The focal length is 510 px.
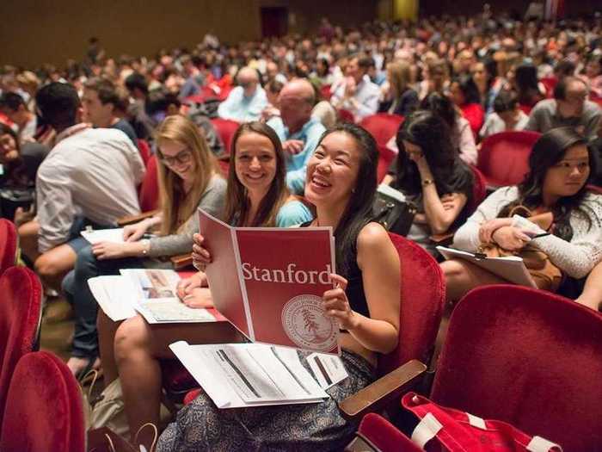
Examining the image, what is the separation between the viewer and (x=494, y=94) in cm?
516

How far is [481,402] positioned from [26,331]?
1119mm

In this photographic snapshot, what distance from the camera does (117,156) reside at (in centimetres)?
264

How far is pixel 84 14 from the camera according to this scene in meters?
13.9

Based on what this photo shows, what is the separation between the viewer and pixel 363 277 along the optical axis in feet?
4.76

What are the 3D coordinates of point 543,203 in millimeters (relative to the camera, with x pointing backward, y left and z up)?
(-2129, -1023, 94)

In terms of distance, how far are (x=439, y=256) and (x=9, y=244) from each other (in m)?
1.89

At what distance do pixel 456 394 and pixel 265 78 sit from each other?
7.29m

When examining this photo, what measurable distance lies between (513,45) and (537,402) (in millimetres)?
8589

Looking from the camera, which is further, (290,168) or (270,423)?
(290,168)

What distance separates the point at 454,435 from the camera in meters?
1.15

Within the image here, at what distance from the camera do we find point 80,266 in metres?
2.27

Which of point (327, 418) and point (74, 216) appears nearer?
point (327, 418)

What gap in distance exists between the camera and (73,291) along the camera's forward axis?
2365mm

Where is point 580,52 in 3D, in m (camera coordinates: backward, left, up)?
(-7.94, -4.38, 2.73)

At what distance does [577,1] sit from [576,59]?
1486 centimetres

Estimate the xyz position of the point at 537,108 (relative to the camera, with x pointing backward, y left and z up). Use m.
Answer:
(-3.59, -1.68, 0.83)

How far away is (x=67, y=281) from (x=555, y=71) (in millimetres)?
5215

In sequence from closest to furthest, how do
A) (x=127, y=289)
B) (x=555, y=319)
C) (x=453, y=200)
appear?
(x=555, y=319), (x=127, y=289), (x=453, y=200)

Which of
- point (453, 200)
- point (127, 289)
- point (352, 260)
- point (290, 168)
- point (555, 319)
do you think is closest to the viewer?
point (555, 319)

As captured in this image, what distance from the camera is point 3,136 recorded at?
3.17 m

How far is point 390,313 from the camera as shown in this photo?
142 cm

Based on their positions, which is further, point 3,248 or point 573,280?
point 573,280
